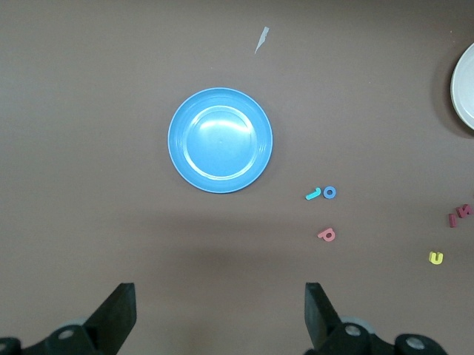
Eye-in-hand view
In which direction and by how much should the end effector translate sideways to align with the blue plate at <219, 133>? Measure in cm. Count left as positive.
2.8
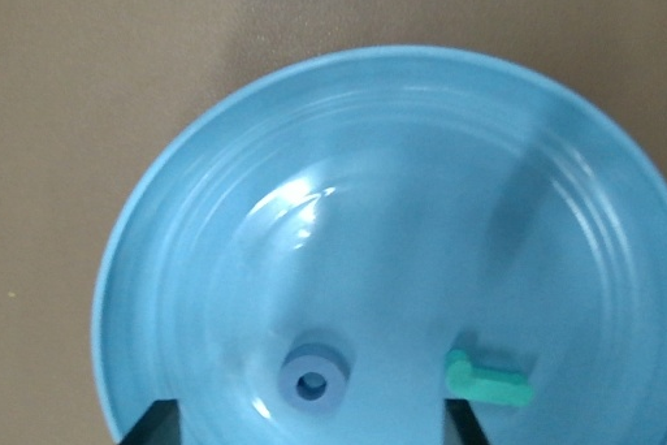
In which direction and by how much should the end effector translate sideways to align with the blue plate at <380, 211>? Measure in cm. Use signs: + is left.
-2.2
